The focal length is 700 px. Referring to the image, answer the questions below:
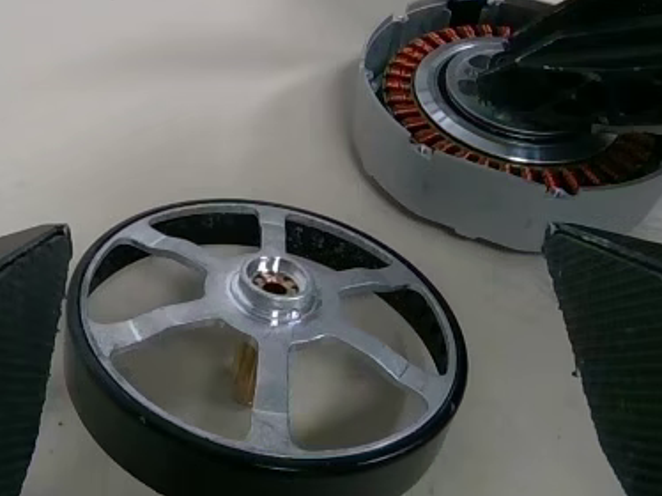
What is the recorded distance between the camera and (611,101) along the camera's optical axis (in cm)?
18.0

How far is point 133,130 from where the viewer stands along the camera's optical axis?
19.9 centimetres

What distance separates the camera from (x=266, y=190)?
0.632 feet

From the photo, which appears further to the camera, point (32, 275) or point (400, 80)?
point (400, 80)

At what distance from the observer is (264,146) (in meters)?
0.204

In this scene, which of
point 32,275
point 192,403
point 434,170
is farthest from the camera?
point 434,170

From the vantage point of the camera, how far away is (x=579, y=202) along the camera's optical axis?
17.6 cm

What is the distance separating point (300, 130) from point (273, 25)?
0.179 feet

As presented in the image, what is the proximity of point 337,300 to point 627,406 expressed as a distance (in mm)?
69

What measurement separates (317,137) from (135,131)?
0.178 ft

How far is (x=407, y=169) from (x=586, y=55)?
5.2 cm

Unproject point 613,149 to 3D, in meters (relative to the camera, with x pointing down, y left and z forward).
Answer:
(-0.026, -0.074, 0.193)

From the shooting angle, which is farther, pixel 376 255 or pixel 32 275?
pixel 376 255

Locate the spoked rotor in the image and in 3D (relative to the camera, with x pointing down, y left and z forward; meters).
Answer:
(269, 362), at (0.021, 0.012, 0.131)

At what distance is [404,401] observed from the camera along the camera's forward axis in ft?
0.519

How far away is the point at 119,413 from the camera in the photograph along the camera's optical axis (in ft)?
0.369

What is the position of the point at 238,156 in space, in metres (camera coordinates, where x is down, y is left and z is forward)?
(-0.026, 0.027, 0.199)

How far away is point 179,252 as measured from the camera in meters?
0.150
